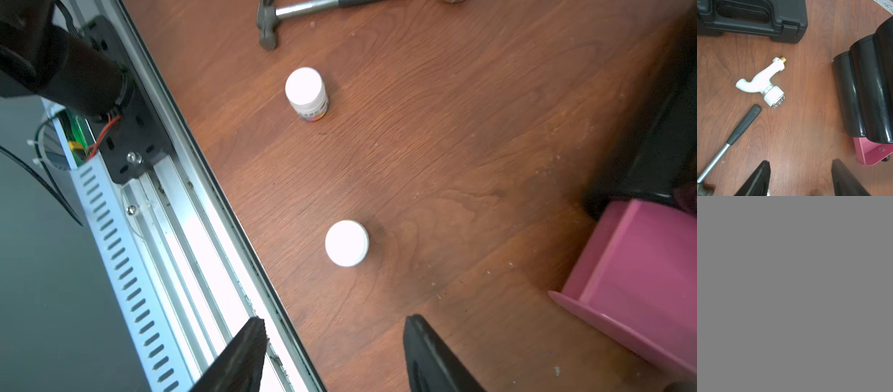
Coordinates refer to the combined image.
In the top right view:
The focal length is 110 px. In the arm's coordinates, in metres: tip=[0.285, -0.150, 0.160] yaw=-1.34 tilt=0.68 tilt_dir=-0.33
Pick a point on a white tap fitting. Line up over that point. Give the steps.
White tap fitting: at (765, 81)
Spot straight below the gripper: (774, 132)
Gap right in the image ≈ -0.024 m
Gap up in the image ≈ 0.096 m
Image right, in the arm's axes = (cos(yaw), sin(yaw)) = (cos(-1.34), sin(-1.34)) = (0.229, -0.973)
Image up, in the arm's axes = (-sin(yaw), cos(yaw)) = (0.973, 0.229)
Move = gap right × image right + gap up × image up = -0.024 × (0.229, -0.973) + 0.096 × (0.973, 0.229) = (0.088, 0.045) m
Target = tip + move = (0.285, -0.150) + (0.088, 0.045) = (0.373, -0.105) m
Distance to move = √(0.088² + 0.045²) = 0.099 m
Lined up before moving (within 0.02 m)? 0.099 ≥ 0.02, so no
